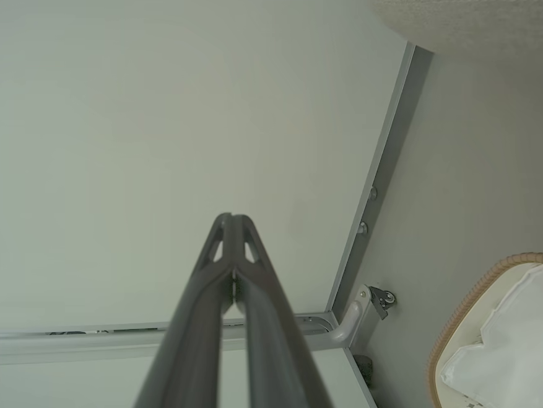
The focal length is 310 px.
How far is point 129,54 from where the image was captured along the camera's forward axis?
0.507m

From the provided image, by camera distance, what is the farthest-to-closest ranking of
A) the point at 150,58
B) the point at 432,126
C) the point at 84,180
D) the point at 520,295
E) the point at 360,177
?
the point at 360,177 → the point at 432,126 → the point at 84,180 → the point at 150,58 → the point at 520,295

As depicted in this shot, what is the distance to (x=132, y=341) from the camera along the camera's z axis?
0.761 m

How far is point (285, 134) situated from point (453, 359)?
468mm

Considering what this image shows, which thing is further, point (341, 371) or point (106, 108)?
point (341, 371)

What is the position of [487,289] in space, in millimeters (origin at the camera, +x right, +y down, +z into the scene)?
(256, 102, 401)

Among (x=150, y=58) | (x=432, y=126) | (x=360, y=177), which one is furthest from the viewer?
(x=360, y=177)

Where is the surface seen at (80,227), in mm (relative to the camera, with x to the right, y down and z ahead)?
(-442, 55, 646)

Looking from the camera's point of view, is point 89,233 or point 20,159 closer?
point 20,159

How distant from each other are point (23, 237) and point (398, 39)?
90.3 centimetres

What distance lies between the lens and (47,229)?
2.056 feet

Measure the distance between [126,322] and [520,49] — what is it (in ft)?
3.161

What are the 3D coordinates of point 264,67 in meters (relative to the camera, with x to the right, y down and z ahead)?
(-0.013, -0.260, 0.576)

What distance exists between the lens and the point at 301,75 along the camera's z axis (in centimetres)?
60.0

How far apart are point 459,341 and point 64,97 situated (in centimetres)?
75.1

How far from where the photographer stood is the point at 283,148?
67.1cm

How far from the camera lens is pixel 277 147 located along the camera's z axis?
2.184 ft

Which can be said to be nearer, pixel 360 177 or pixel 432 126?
pixel 432 126

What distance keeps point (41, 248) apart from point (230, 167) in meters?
0.496

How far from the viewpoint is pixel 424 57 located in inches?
26.35

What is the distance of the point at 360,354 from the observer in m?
0.941

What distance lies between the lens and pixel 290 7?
1.754 ft

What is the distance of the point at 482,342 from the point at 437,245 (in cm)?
24.5
